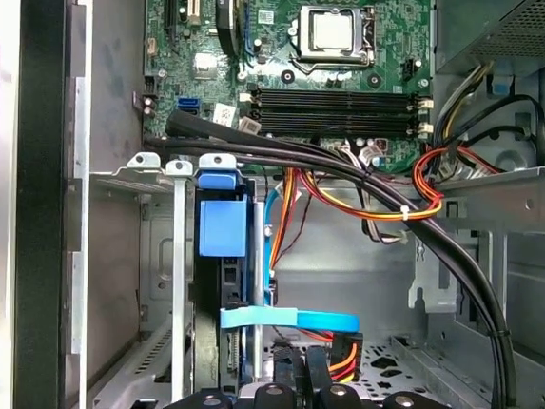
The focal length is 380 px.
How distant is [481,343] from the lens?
24.5 centimetres

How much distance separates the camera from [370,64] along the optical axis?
326 mm

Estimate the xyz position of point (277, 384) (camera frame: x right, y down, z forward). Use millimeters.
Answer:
(1, 55, 113)

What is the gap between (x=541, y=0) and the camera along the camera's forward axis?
8.98 inches

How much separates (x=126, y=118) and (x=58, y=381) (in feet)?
0.61

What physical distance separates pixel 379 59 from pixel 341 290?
0.21 meters

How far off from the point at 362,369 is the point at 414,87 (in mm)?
238

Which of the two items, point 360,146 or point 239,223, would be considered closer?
point 239,223

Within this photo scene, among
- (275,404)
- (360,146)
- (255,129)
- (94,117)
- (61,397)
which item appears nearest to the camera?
(275,404)

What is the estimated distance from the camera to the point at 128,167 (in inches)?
7.00

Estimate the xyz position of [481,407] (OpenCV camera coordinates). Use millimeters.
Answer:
(119, 115, 206)

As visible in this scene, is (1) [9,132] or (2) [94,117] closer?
(2) [94,117]

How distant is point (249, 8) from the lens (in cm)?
32.1

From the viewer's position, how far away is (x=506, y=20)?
25.0 cm

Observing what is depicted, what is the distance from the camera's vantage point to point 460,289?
0.959 feet

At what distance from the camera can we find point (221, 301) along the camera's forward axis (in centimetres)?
18.0

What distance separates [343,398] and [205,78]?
282 millimetres

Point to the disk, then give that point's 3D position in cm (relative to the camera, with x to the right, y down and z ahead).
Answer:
[222, 298], at (-2.4, 4.5, 18.0)
